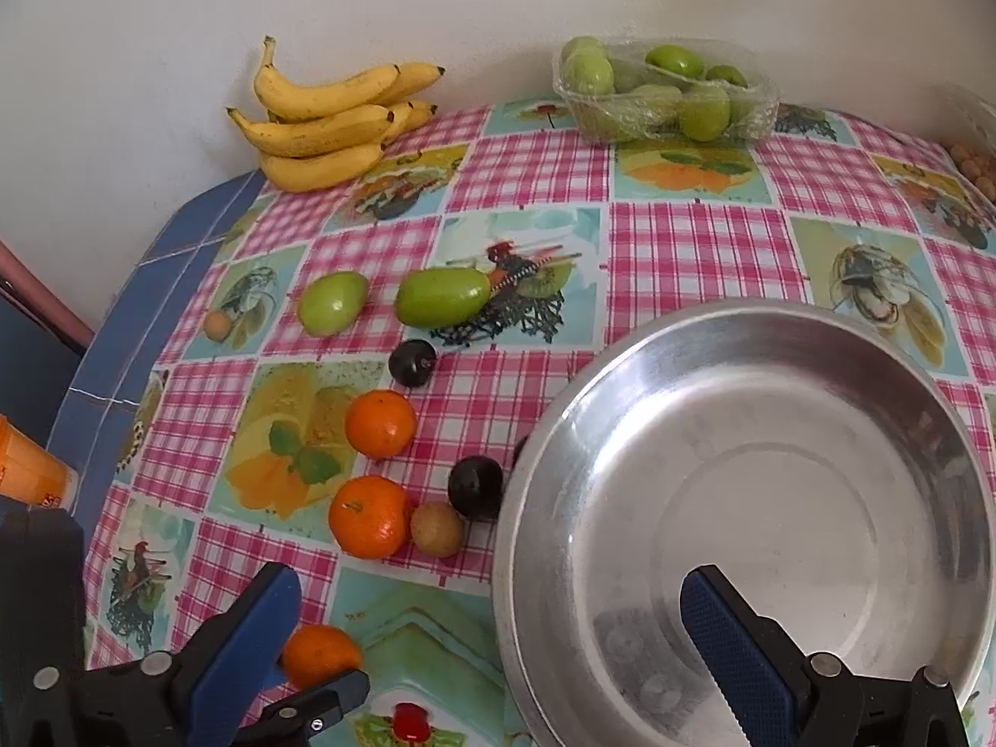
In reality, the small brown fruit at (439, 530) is 0.024 meters wide.
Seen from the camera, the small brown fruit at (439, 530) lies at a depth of 0.195 meters.
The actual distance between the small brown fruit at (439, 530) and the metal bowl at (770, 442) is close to 0.159 meters.
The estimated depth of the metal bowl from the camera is 0.187 meters.
